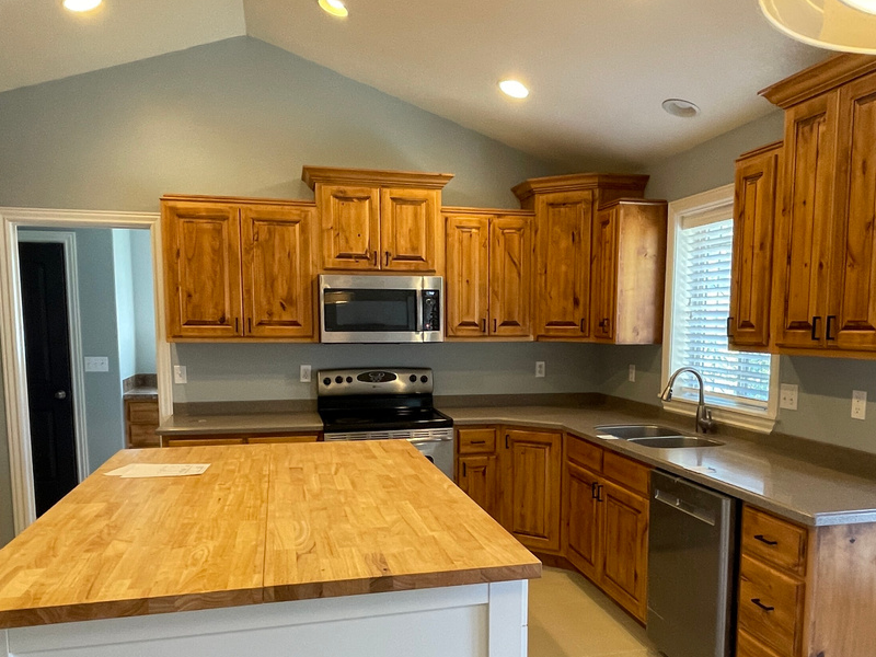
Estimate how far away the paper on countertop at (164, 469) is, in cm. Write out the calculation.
Opposite edges: (108, 471), (205, 471)
True size ≈ 33.0 cm
Size in the image = 205 − 108 = 97 px
Focal length ≈ 710 px
Distance = focal length × true size ÷ size in the image = 710 × 33.0 ÷ 97 = 241.5 cm
